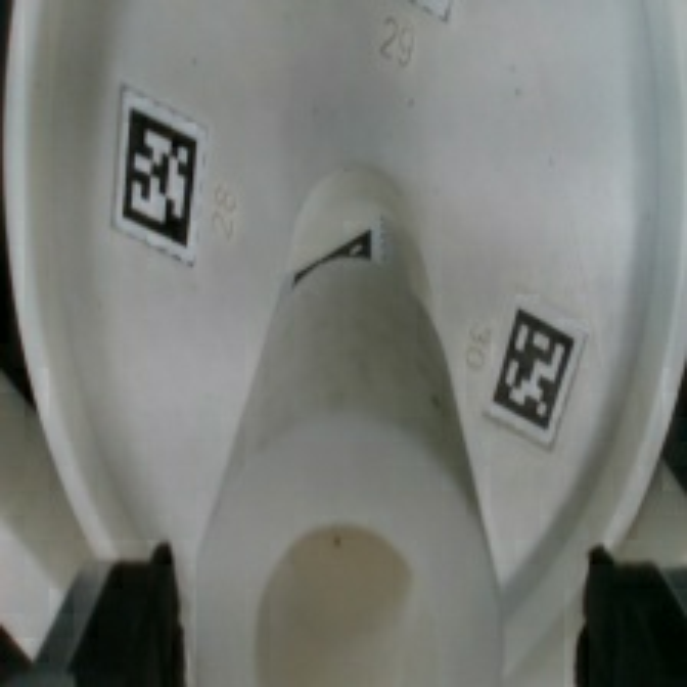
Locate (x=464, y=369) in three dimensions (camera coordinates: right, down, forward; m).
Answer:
(0.039, 0.006, 0.164)

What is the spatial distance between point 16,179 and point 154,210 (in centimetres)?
3.7

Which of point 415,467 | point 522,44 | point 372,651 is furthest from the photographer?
point 522,44

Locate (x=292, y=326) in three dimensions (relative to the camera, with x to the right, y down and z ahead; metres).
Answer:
(-0.010, -0.001, 0.084)

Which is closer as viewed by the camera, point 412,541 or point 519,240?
point 412,541

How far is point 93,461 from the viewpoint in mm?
165

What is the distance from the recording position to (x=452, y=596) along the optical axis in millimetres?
66

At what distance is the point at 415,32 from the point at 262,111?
0.155ft

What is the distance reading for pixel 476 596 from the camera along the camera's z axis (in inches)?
2.62

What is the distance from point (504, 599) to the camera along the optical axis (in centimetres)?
18.2

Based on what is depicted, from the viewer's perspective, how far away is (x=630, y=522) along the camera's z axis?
0.528 feet

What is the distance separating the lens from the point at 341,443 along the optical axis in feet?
0.202

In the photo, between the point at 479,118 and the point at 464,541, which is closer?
the point at 464,541

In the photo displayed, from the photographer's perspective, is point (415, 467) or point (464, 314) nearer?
point (415, 467)

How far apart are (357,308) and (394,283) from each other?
14 millimetres

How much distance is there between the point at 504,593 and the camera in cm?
18.1

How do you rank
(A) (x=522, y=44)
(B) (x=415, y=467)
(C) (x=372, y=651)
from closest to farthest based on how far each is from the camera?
(B) (x=415, y=467)
(C) (x=372, y=651)
(A) (x=522, y=44)

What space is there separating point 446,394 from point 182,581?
5.43 inches

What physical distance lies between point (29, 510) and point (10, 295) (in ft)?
0.133

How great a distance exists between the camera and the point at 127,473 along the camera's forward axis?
172 mm

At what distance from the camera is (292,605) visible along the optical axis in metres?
0.078

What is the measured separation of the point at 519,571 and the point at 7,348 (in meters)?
0.186

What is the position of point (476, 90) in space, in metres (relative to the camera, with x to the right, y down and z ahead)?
(0.038, -0.041, 0.144)
